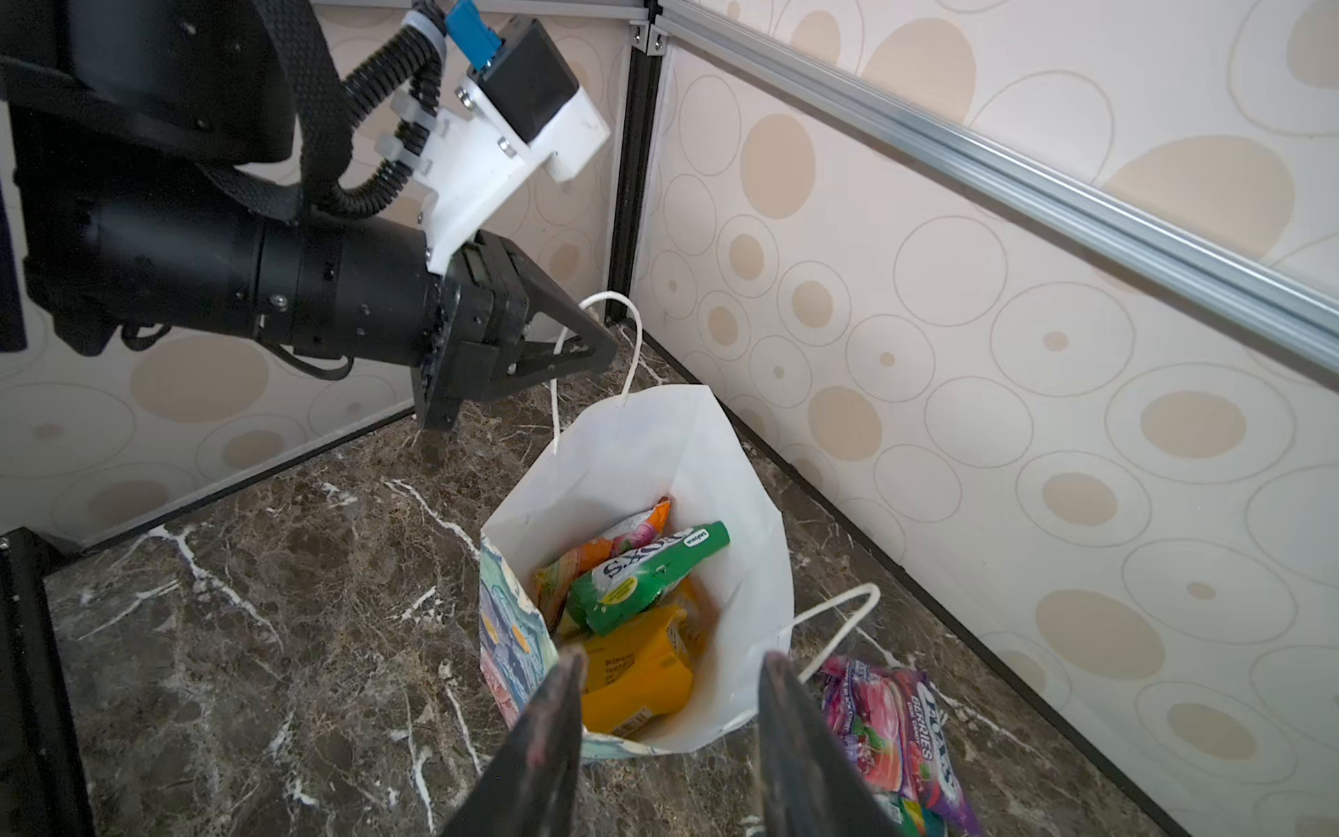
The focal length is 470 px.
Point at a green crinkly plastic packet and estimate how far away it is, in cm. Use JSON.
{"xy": [646, 572], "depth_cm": 36.8}
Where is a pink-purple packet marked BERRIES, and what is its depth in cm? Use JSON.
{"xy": [891, 724], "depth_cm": 44.9}
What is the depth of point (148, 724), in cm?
38.5
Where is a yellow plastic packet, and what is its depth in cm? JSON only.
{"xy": [637, 674], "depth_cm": 35.2}
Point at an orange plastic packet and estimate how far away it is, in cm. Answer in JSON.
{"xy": [602, 552], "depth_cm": 42.0}
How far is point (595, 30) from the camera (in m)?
0.550
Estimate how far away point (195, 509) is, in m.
0.496
